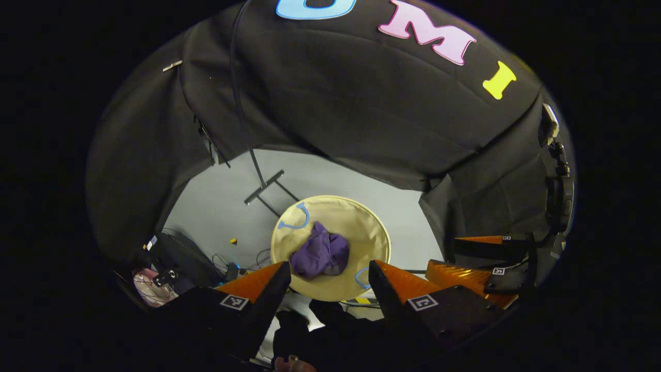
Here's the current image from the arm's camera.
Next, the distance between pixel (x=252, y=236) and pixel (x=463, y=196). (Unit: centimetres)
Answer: ~99.7 centimetres
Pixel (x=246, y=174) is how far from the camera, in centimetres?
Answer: Somewhere near 86.6 centimetres.
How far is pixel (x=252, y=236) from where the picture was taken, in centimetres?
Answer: Close to 69.1 centimetres.
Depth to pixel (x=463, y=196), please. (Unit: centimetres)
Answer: It's 56.0 centimetres away.
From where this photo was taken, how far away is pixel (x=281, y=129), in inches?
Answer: About 30.5 inches.
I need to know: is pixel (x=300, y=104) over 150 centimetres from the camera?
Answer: no
